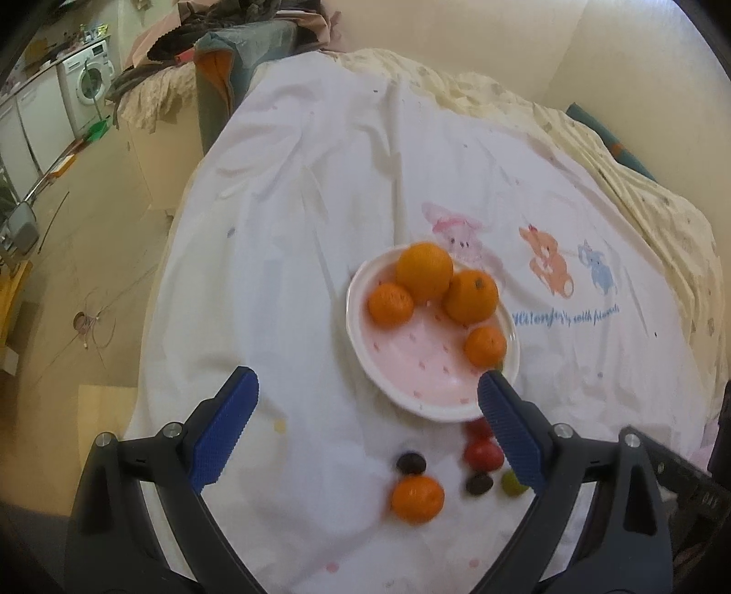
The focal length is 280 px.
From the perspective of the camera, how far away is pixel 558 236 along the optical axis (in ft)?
1.407

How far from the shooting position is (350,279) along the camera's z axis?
11.15 inches

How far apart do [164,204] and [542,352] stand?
3.410 feet

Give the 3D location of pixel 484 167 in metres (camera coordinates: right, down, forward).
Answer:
(0.231, -0.247, 0.483)

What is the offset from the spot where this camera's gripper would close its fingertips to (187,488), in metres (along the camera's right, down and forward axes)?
(-0.041, 0.010, -0.088)

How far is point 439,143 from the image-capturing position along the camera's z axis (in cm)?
49.1

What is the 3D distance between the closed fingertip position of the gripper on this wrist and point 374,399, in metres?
0.115

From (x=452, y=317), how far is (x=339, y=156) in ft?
0.930

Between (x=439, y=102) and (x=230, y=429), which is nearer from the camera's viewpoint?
(x=230, y=429)

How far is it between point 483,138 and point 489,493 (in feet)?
2.325

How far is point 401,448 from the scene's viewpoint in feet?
0.698

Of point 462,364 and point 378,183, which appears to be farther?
point 378,183

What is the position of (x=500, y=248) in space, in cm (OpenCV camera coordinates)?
(19.4, -6.5, 37.3)

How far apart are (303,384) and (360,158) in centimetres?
33.7

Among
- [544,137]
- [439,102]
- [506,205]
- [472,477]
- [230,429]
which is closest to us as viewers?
[230,429]

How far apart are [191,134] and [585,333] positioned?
36.16 inches

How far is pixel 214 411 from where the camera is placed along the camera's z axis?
0.245 ft

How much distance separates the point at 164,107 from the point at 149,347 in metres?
0.583

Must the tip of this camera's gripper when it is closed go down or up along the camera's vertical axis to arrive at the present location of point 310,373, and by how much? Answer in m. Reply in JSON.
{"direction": "down", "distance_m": 0.031}

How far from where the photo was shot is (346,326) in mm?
239

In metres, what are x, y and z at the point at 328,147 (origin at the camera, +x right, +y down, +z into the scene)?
(-0.060, -0.228, 0.396)

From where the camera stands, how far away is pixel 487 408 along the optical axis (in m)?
0.098

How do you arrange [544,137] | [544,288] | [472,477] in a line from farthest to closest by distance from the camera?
[544,137] → [544,288] → [472,477]

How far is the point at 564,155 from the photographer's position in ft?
2.310

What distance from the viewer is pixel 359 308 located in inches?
10.36

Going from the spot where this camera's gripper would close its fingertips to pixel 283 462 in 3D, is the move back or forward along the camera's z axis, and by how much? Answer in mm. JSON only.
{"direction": "forward", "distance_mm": 40}

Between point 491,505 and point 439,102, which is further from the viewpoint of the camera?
point 439,102
